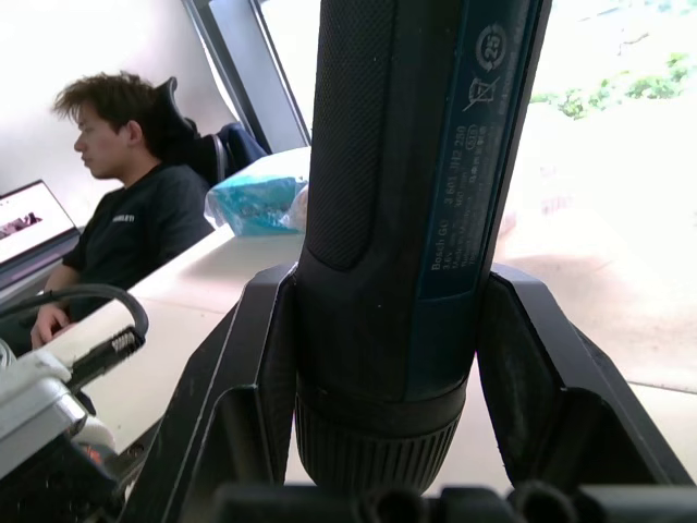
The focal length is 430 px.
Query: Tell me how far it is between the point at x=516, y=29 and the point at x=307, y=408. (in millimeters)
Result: Approx. 76 mm.
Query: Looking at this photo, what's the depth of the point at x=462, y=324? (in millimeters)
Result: Approx. 76 mm.
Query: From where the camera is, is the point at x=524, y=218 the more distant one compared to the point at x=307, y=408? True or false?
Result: True.
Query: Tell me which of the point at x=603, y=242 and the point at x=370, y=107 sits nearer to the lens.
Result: The point at x=370, y=107.
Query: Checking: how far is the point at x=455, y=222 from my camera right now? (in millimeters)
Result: Approx. 66 mm.
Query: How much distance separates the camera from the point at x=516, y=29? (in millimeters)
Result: Approx. 58 mm.
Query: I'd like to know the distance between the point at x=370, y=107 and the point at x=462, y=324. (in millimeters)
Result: Approx. 40 mm.
